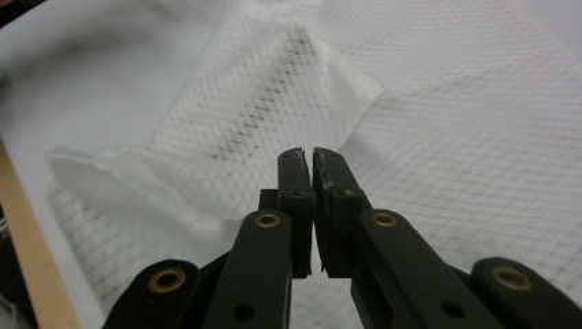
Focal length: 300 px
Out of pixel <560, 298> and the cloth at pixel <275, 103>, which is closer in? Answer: pixel <560, 298>
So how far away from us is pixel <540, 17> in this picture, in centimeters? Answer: 20.8 centimeters
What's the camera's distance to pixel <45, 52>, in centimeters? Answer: 35.8 centimeters
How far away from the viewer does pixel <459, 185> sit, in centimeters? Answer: 16.4 centimeters
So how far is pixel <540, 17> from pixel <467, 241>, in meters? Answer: 0.176 meters
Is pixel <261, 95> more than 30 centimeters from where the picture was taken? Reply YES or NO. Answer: NO
